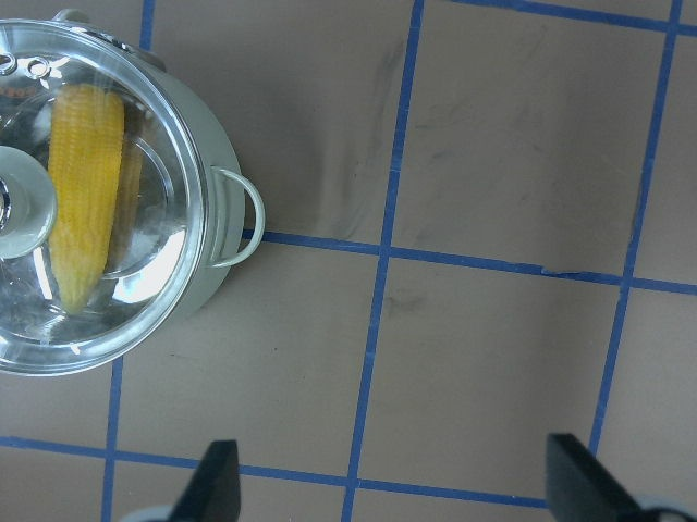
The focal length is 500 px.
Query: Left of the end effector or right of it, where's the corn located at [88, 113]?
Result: left
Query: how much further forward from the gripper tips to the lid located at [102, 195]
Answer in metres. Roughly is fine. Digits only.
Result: 0.23
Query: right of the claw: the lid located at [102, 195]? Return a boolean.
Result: False
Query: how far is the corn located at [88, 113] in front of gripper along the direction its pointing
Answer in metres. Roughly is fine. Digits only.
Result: 0.23
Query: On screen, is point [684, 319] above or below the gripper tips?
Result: Above
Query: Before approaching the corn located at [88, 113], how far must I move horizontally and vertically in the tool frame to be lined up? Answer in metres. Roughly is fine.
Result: 0.21 to the left and 0.15 up
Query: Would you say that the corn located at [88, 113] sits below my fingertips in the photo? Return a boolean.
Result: False
